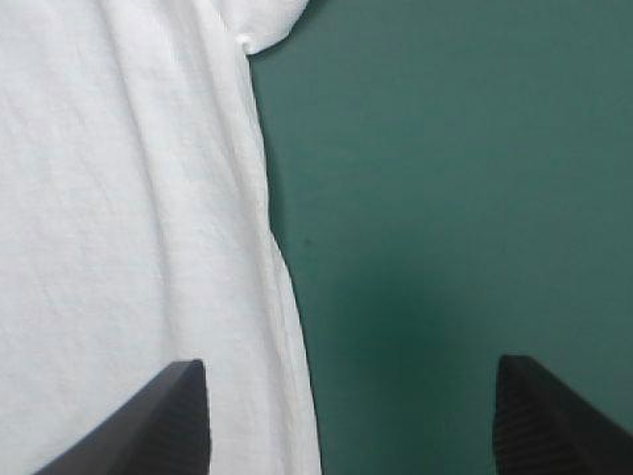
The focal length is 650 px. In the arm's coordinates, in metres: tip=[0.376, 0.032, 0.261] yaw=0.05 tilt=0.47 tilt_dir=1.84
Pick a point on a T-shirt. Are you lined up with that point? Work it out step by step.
T-shirt: pixel (96, 250)
Where the gripper would land: (380, 340)
Offset right in the picture ≈ -0.134 m
Offset up in the picture ≈ 0.040 m
Picture right, in the arm's axes = (cos(yaw), sin(yaw)) = (cos(0.05), sin(0.05)) = (0.999, 0.050)
Picture up, in the arm's axes = (-sin(yaw), cos(yaw)) = (-0.050, 0.999)
Move = offset right × picture right + offset up × picture up = -0.134 × (0.999, 0.050) + 0.040 × (-0.050, 0.999) = (-0.136, 0.033) m
New position = tip + move = (0.376, 0.032) + (-0.136, 0.033) = (0.240, 0.065) m
Length of the move = √((-0.136)² + 0.033²) = 0.140 m
Lined up (within 0.02 m)? 0.140 ≥ 0.02, so no
